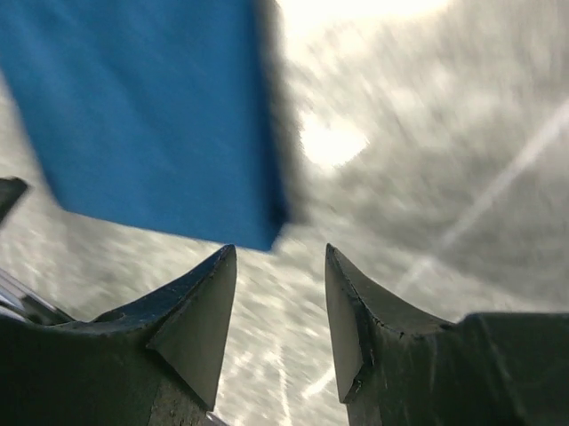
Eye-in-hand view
Pixel (292, 161) has a depth from the camera of 175 millimetres.
Pixel (381, 160) is at a depth of 150 millimetres.
Looking through the camera, pixel (390, 200) is about 155 millimetres away.
The distance separating pixel (344, 361) and pixel (313, 62) is roughly 119 millimetres.
Subtracting the depth of pixel (532, 315) from that of pixel (200, 315) gives 61 millimetres.
